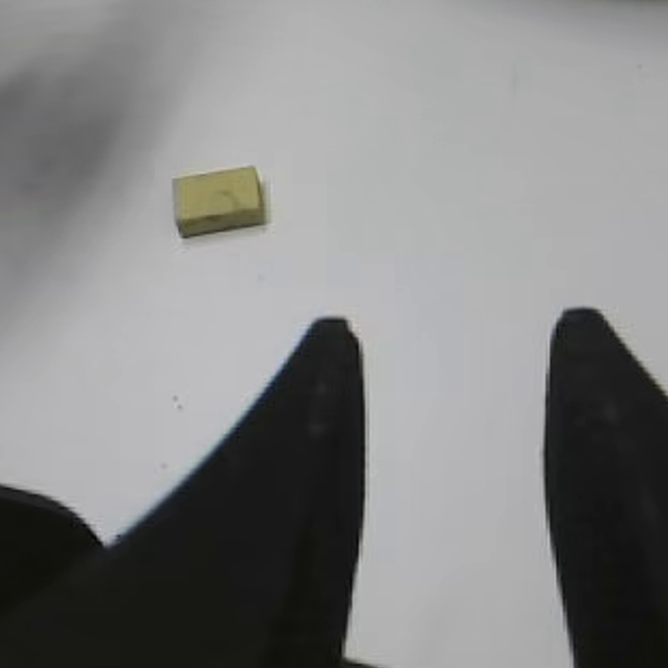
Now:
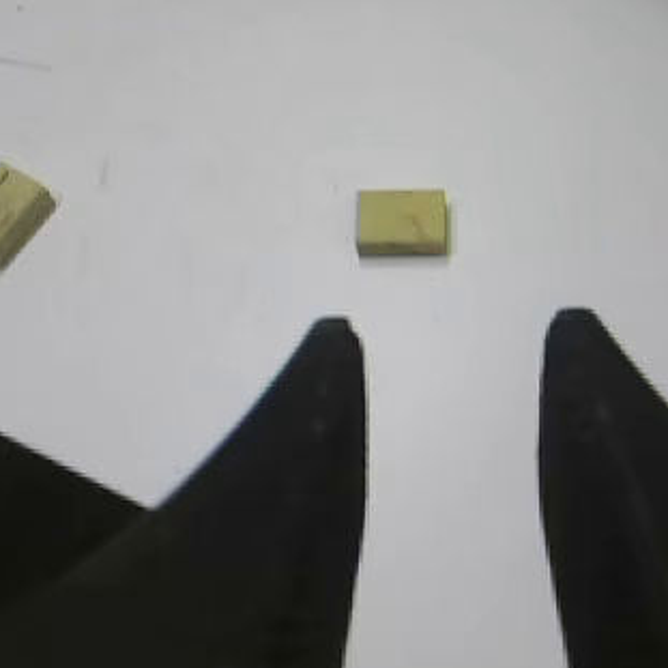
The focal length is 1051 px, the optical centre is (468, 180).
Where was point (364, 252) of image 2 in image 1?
[185, 230]
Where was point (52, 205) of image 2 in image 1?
out of view
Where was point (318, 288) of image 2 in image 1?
[148, 268]
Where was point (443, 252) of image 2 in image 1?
[260, 221]
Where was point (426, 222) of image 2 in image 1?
[240, 195]
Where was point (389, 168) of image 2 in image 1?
[204, 160]
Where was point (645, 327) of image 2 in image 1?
[450, 254]
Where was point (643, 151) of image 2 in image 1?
[432, 113]
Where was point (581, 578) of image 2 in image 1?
on the gripper
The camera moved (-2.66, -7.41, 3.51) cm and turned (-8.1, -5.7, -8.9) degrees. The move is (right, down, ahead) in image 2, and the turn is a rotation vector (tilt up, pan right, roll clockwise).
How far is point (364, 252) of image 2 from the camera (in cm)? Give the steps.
Match in image 1: (185, 230)
Lens distortion: small
With the camera's turn undone = (185, 230) rotated by (8.1, 5.7, 8.9) degrees = (300, 46)
Parallax in y = 46 - 252 = -206 px
Pixels from centre = 46 - 180 = -134 px
Depth = (focal length * move down - pixels from centre * move ahead) / parallax = (1051 * (-7.41) - (-134) * 3.51) / (-206) = (-7787.91 - (-470.34)) / (-206) = -7317.57 / (-206) = 35.5 cm
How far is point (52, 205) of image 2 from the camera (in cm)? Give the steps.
Match in image 1: out of view, so can't triangulate
Depth by eye ≈ 37.0 cm
